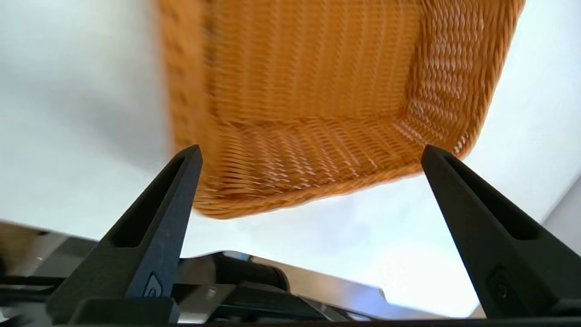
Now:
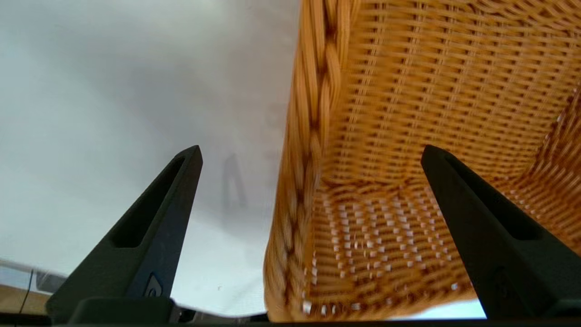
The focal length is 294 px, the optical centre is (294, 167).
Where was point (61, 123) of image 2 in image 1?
[19, 82]
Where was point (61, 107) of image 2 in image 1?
[17, 70]
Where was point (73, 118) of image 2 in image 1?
[28, 78]
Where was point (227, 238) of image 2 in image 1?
hidden
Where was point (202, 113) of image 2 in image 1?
[128, 70]
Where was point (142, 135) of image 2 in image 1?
[84, 89]
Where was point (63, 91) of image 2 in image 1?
[17, 57]
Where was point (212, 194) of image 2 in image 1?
[148, 136]
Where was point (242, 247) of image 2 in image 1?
hidden
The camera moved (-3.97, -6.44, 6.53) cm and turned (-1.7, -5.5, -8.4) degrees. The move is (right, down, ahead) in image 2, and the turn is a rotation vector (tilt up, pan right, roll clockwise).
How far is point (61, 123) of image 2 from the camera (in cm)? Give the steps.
Same point in image 1: (19, 82)
Lens distortion: small
With the camera's turn undone = (19, 82) rotated by (1.7, 5.5, 8.4) degrees = (80, 45)
Parallax in y = 45 − 123 = -78 px
Pixels from centre = 45 − 167 = -122 px
Depth = (focal length × move down − pixels from centre × move ahead) / parallax = (294 × (-6.44) − (-122) × 6.53) / (-78) = (-1893.36 − (-796.66)) / (-78) = -1096.7 / (-78) = 14.1 cm
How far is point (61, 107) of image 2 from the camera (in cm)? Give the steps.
Same point in image 1: (17, 70)
Lens distortion: small
With the camera's turn undone = (17, 70) rotated by (1.7, 5.5, 8.4) degrees = (79, 33)
Parallax in y = 33 − 107 = -74 px
Pixels from centre = 33 − 167 = -134 px
Depth = (focal length × move down − pixels from centre × move ahead) / parallax = (294 × (-6.44) − (-134) × 6.53) / (-74) = (-1893.36 − (-875.02)) / (-74) = -1018.34 / (-74) = 13.8 cm
